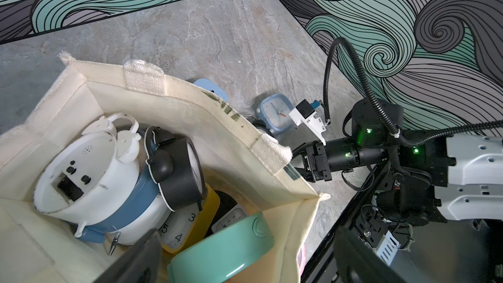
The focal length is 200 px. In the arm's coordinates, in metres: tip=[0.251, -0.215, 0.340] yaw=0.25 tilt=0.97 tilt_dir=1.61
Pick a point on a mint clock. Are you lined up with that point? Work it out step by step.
Mint clock: at (222, 249)
Where the gripper would land, going straight down: (201, 231)
Gap right in the image ≈ 0.014 m
Gap up in the image ≈ -0.016 m
Image right, in the arm's axes = (cos(yaw), sin(yaw)) = (cos(0.25), sin(0.25)) = (0.969, 0.247)
Image up, in the arm's axes = (-sin(yaw), cos(yaw)) = (-0.247, 0.969)
Move = gap right · image right + gap up · image up = 0.014 · (0.969, 0.247) + (-0.016) · (-0.247, 0.969) = (0.018, -0.012) m
Target = tip + move = (0.251, -0.215) + (0.018, -0.012) = (0.269, -0.227) m
Length of the move = √(0.018² + (-0.012)²) = 0.022 m
Lined up (within 0.02 m)? 0.022 ≥ 0.02, so no
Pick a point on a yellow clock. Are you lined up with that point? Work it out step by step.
Yellow clock: at (206, 214)
Where the gripper would land, going straight down: (201, 231)
Gap right in the image ≈ 0.004 m
Gap up in the image ≈ 0.022 m
Image right, in the arm's axes = (cos(yaw), sin(yaw)) = (cos(0.25), sin(0.25)) = (0.969, 0.247)
Image up, in the arm's axes = (-sin(yaw), cos(yaw)) = (-0.247, 0.969)
Move = gap right · image right + gap up · image up = 0.004 · (0.969, 0.247) + 0.022 · (-0.247, 0.969) = (-0.002, 0.022) m
Target = tip + move = (0.251, -0.215) + (-0.002, 0.022) = (0.249, -0.193) m
Length of the move = √((-0.002)² + 0.022²) = 0.022 m
Lined up (within 0.02 m)? 0.022 ≥ 0.02, so no
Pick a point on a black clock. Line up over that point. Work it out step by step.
Black clock: at (179, 173)
Where the gripper would land, going straight down: (201, 231)
Gap right in the image ≈ -0.040 m
Gap up in the image ≈ 0.059 m
Image right, in the arm's axes = (cos(yaw), sin(yaw)) = (cos(0.25), sin(0.25)) = (0.969, 0.247)
Image up, in the arm's axes = (-sin(yaw), cos(yaw)) = (-0.247, 0.969)
Move = gap right · image right + gap up · image up = -0.040 · (0.969, 0.247) + 0.059 · (-0.247, 0.969) = (-0.053, 0.047) m
Target = tip + move = (0.251, -0.215) + (-0.053, 0.047) = (0.198, -0.168) m
Length of the move = √((-0.053)² + 0.047²) = 0.071 m
Already lined up (within 0.02 m)? 0.071 ≥ 0.02, so no
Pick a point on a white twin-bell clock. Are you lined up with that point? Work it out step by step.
White twin-bell clock: at (89, 166)
Where the gripper would land, going straight down: (201, 231)
Gap right in the image ≈ -0.129 m
Gap up in the image ≈ 0.058 m
Image right, in the arm's axes = (cos(yaw), sin(yaw)) = (cos(0.25), sin(0.25)) = (0.969, 0.247)
Image up, in the arm's axes = (-sin(yaw), cos(yaw)) = (-0.247, 0.969)
Move = gap right · image right + gap up · image up = -0.129 · (0.969, 0.247) + 0.058 · (-0.247, 0.969) = (-0.139, 0.024) m
Target = tip + move = (0.251, -0.215) + (-0.139, 0.024) = (0.112, -0.191) m
Length of the move = √((-0.139)² + 0.024²) = 0.141 m
Lined up (within 0.02 m)? 0.141 ≥ 0.02, so no
